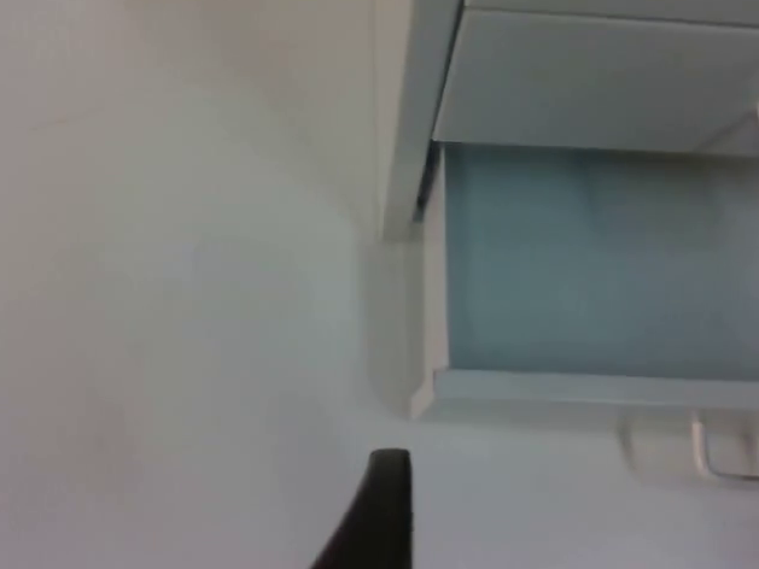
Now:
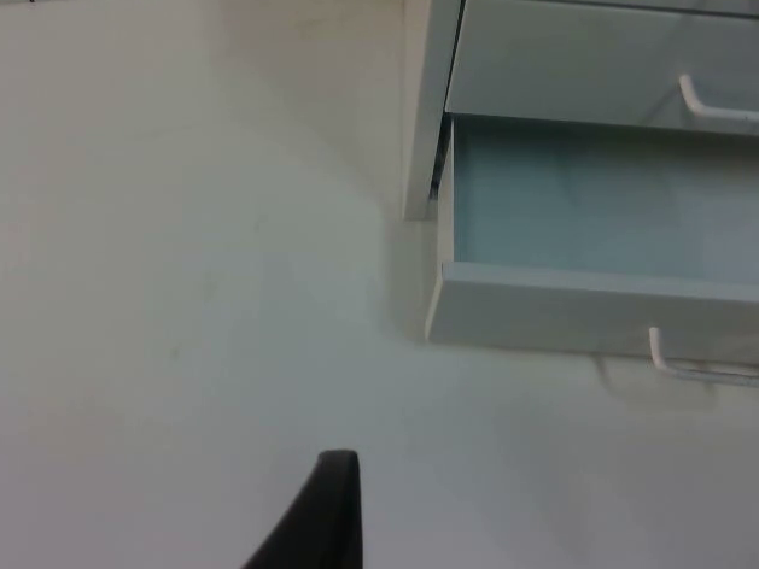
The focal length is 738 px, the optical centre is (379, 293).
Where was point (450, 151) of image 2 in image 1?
[440, 180]
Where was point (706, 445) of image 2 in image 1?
[747, 542]
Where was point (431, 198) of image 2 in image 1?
[416, 219]
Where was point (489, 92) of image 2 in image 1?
[493, 118]
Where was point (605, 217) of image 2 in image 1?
[635, 242]
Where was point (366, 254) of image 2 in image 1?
[335, 292]
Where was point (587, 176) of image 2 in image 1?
[614, 183]
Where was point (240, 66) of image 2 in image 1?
[169, 18]
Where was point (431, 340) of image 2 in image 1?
[418, 419]
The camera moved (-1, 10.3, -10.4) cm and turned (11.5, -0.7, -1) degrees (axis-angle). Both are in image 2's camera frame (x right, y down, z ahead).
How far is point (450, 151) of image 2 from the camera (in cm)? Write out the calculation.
Same point in image 1: (440, 180)
Lens distortion: small
Corrected for the turn = (440, 180) rotated by (-11.5, 0.7, 1) degrees = (449, 330)
Shift in y = 330 - 151 = 179 px
Pixels from centre = 330 - 293 = 37 px
Depth = (focal length × move down - pixels from centre × move ahead) / shift = (738 × 10.3 - 37 × (-10.4)) / 179 = (7601.4 - (-384.8)) / 179 = 7986.2 / 179 = 44.6 cm
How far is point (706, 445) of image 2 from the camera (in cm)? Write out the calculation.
Same point in image 1: (747, 542)
Lens distortion: small
Corrected for the turn = (747, 542) rotated by (-11.5, 0.7, 1) degrees = (789, 731)
Shift in y = 731 - 445 = 286 px
Pixels from centre = 731 - 293 = 438 px
Depth = (focal length × move down - pixels from centre × move ahead) / shift = (738 × 10.3 - 438 × (-10.4)) / 286 = (7601.4 - (-4555.2)) / 286 = 12156.6 / 286 = 42.5 cm
